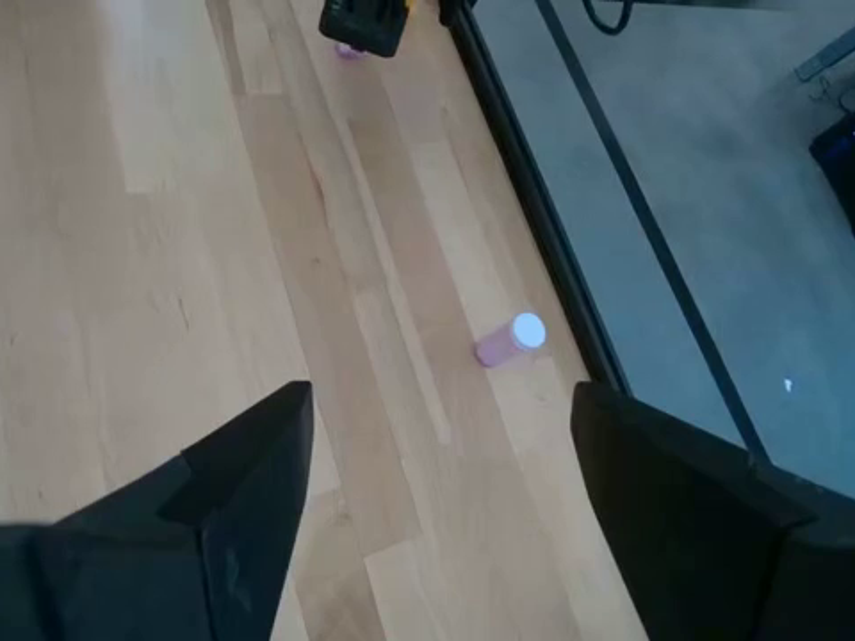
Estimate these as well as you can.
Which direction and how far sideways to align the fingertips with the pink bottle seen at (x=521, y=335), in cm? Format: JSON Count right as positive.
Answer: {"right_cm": 8.8}
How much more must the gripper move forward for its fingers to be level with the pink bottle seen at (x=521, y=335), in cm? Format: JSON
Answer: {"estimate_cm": 29.1}
